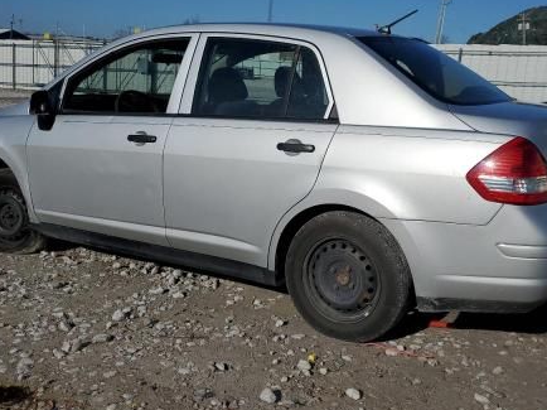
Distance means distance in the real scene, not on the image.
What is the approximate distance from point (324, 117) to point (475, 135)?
832 mm

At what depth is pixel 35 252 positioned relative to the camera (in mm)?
5129

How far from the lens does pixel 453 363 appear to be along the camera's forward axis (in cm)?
338

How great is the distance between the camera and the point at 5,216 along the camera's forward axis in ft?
16.7

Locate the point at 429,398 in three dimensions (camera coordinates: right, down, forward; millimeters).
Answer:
(734, 909, 3052)

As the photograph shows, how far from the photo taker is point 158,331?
148 inches

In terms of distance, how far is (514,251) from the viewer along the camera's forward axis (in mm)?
3065

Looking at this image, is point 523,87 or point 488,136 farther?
point 523,87

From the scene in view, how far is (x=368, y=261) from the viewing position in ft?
11.3

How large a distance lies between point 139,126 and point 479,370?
2.46 m

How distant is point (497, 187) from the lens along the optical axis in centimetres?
303

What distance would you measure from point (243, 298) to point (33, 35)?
35.1m

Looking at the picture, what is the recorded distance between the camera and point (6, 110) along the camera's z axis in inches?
197

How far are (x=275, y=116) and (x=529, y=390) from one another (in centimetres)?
196

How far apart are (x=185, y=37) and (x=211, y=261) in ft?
4.66

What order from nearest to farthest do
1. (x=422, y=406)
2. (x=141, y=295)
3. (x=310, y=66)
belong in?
1. (x=422, y=406)
2. (x=310, y=66)
3. (x=141, y=295)

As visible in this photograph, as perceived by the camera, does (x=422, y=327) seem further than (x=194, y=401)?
Yes

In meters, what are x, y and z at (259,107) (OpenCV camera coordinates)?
(-0.08, -0.57, 3.78)

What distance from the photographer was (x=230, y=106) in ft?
12.8

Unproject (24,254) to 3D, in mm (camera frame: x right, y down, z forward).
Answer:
(-1889, 371, 5095)

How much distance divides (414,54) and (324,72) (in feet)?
2.07

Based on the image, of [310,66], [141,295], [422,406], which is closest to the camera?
[422,406]

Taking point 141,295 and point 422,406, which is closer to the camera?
point 422,406
